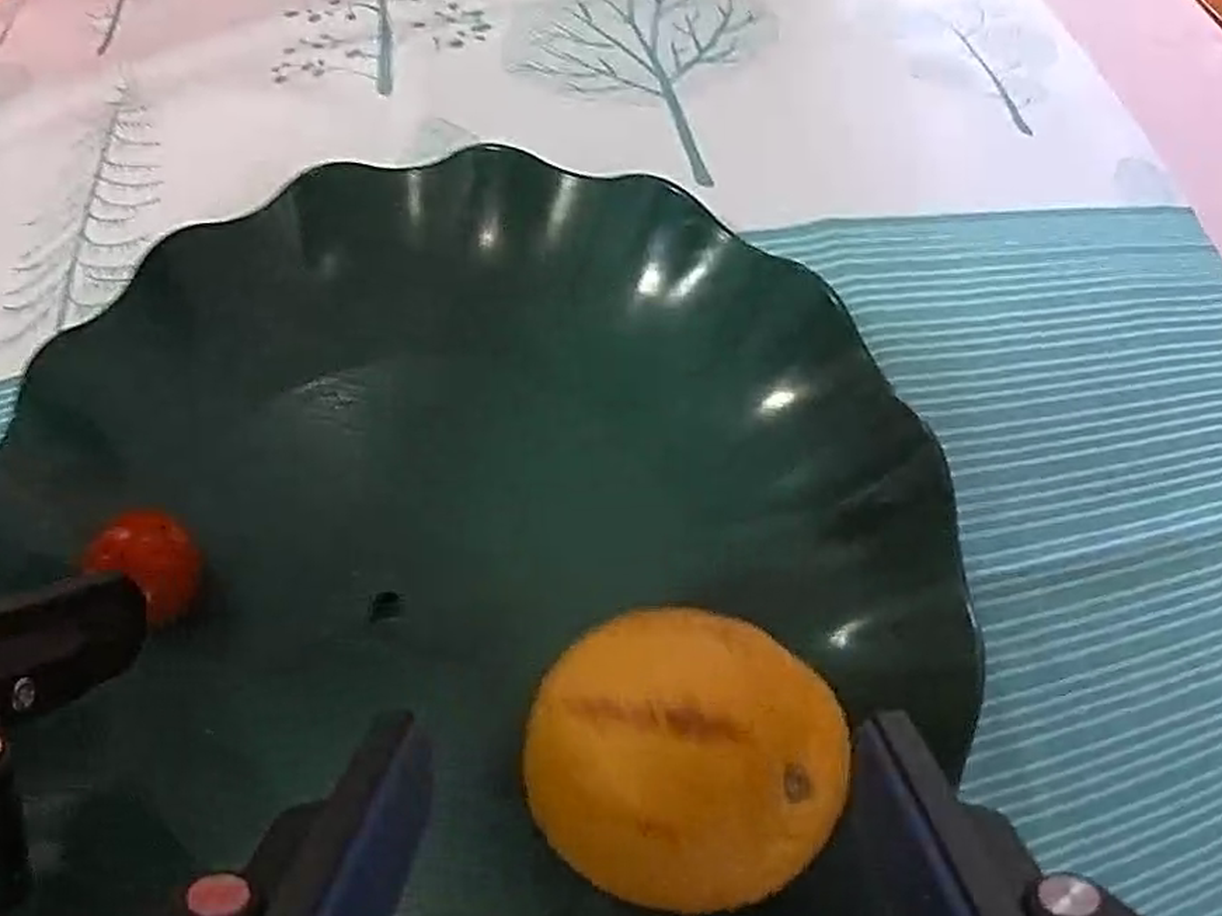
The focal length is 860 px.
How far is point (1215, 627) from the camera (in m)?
0.18
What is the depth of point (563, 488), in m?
0.19
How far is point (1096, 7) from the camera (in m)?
0.29
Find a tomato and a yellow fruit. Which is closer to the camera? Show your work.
Tomato: pixel (142, 546), depth ≈ 16.5 cm
Yellow fruit: pixel (688, 749), depth ≈ 12.4 cm
Comparison: 12.4 < 16.5
Answer: yellow fruit
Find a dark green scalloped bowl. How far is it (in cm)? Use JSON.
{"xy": [453, 414], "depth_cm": 19.7}
